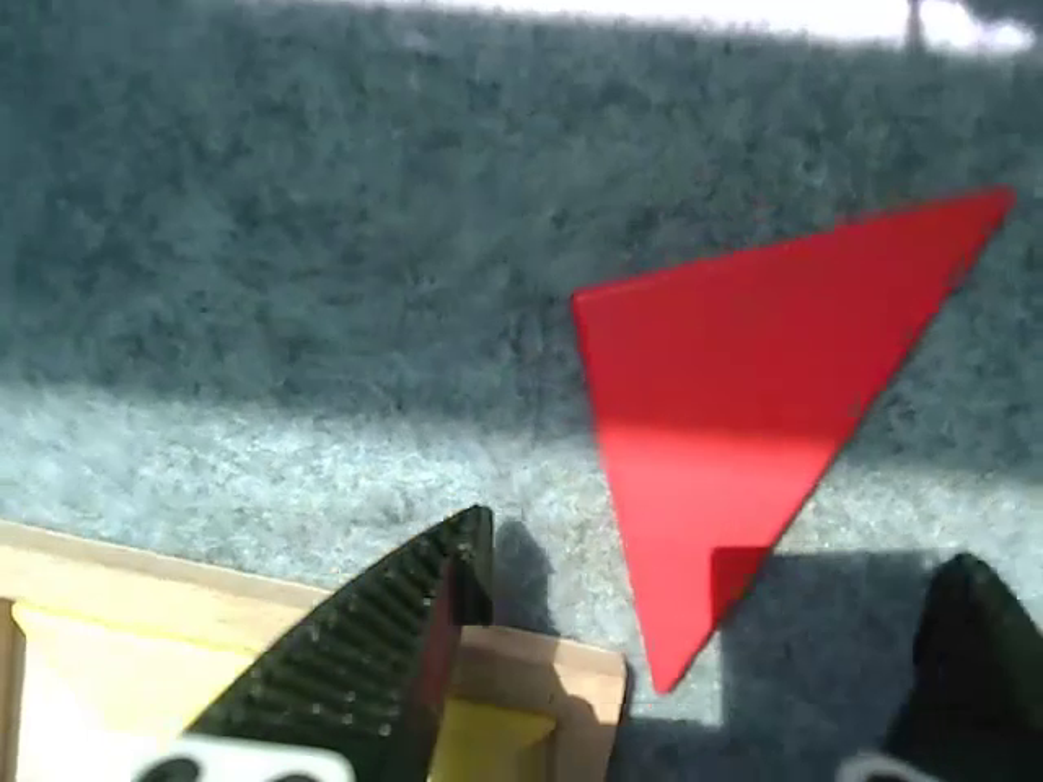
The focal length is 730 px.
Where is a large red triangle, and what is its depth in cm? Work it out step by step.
Position in the image: (737, 367)
Edges: (608, 283), (841, 445)
Size in pixels = √((841 − 608)² + (445 − 283)²) = 284 px
Real size ≈ 4.5 cm
Depth = focal length × real size / size in pixels = 730 × 4.5 / 284 = 11.6 cm
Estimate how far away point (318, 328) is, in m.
0.128
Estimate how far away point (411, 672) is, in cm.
8.8
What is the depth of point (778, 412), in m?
0.117
